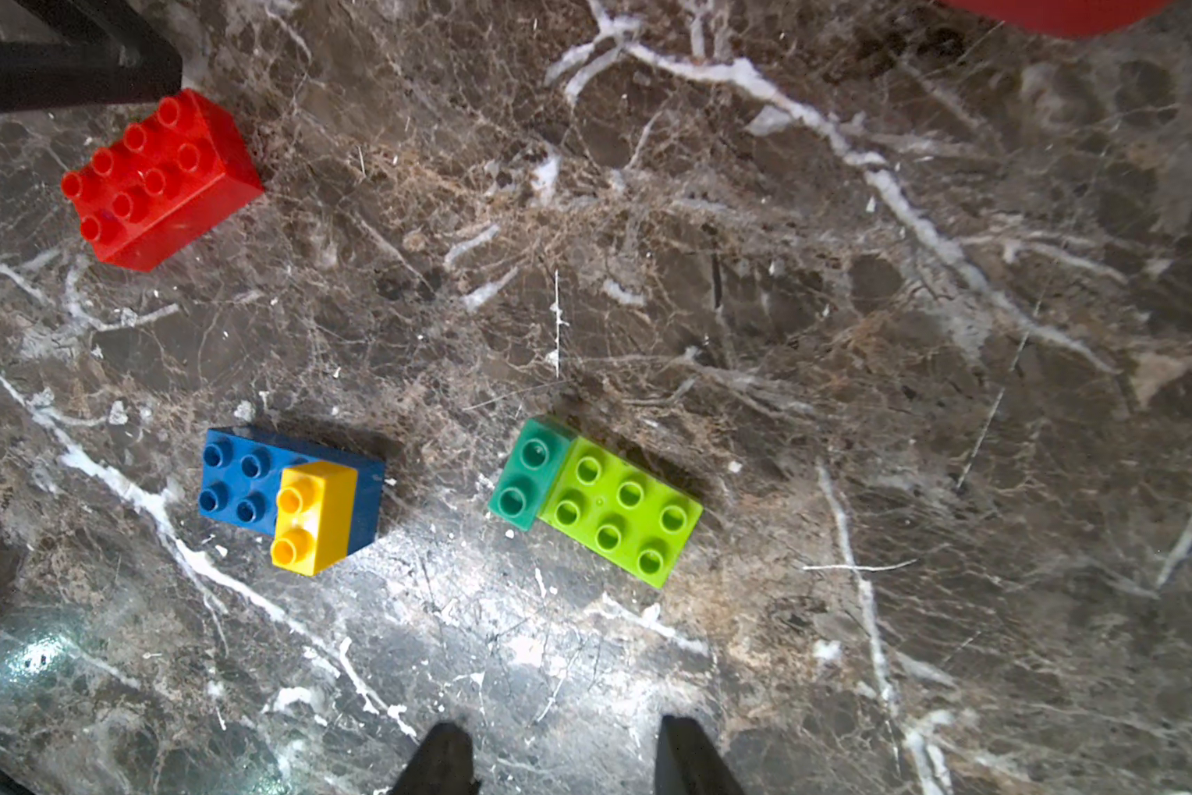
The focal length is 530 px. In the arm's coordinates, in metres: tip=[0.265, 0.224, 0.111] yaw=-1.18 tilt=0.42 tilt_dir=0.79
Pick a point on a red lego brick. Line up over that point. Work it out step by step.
Red lego brick: pixel (161, 180)
Where the gripper would land: (614, 572)
Offset right in the image ≈ -0.160 m
Offset up in the image ≈ 0.131 m
Image right, in the arm's axes = (cos(yaw), sin(yaw)) = (cos(-1.18), sin(-1.18)) = (0.381, -0.925)
Image up, in the arm's axes = (-sin(yaw), cos(yaw)) = (0.925, 0.381)
Move = offset right · image right + offset up · image up = -0.160 · (0.381, -0.925) + 0.131 · (0.925, 0.381) = (0.060, 0.198) m
New position = tip + move = (0.265, 0.224) + (0.060, 0.198) = (0.325, 0.422) m
Distance to move = √(0.060² + 0.198²) = 0.207 m
Lined up before moving (within 0.02 m)? 0.207 ≥ 0.02, so no
